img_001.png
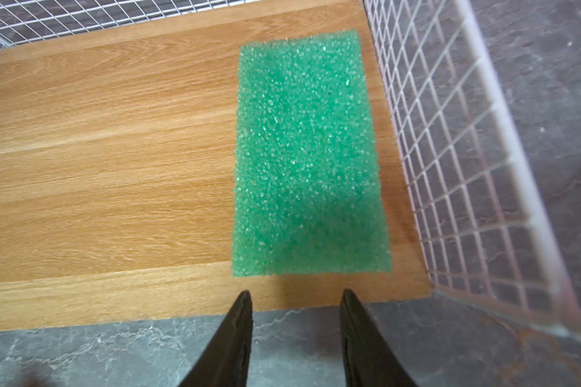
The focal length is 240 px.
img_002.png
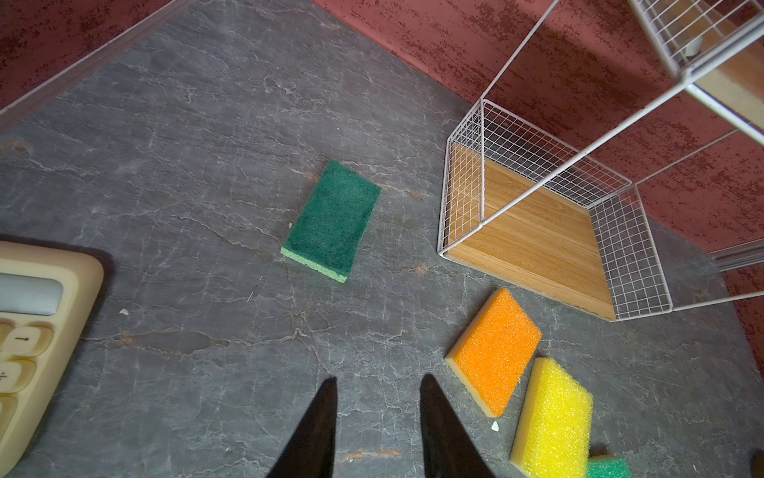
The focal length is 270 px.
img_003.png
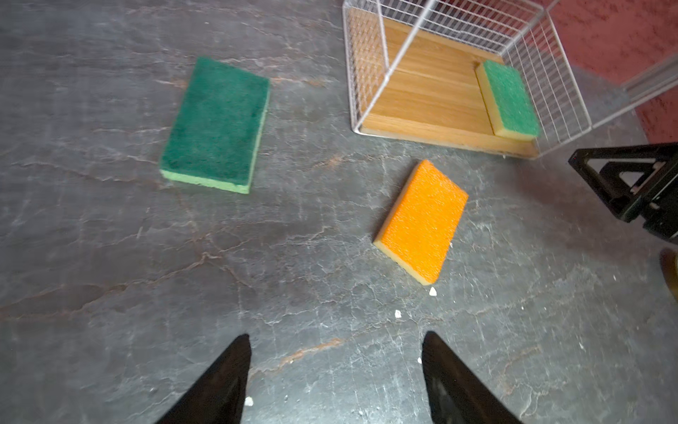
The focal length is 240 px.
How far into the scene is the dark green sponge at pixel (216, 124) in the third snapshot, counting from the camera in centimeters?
21.5 centimeters
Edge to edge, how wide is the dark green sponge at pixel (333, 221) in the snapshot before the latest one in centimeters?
6.6 centimeters
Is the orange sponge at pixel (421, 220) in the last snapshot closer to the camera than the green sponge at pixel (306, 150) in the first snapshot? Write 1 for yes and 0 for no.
0
